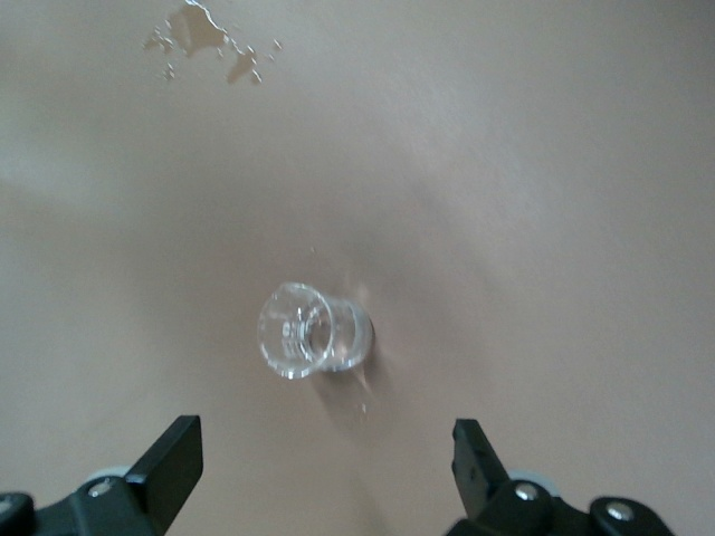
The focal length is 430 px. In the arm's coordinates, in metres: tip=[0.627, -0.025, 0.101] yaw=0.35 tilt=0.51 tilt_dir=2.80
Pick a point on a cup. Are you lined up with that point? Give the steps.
Cup: at (314, 331)
Spot straight below the gripper: (411, 400)
Error right in the image ≈ -0.063 m
Error up in the image ≈ 0.043 m
Image right, in the arm's axes = (cos(yaw), sin(yaw)) = (cos(0.35), sin(0.35)) = (0.939, 0.343)
Image up, in the arm's axes = (-sin(yaw), cos(yaw)) = (-0.343, 0.939)
Move = error right * image right + error up * image up = -0.063 * (0.939, 0.343) + 0.043 * (-0.343, 0.939) = (-0.074, 0.019) m
New position = tip + move = (0.627, -0.025) + (-0.074, 0.019) = (0.553, -0.006) m
Length of the move = sqrt((-0.074)^2 + 0.019^2) = 0.076 m
Lined up (within 0.02 m)? 0.076 >= 0.02, so no
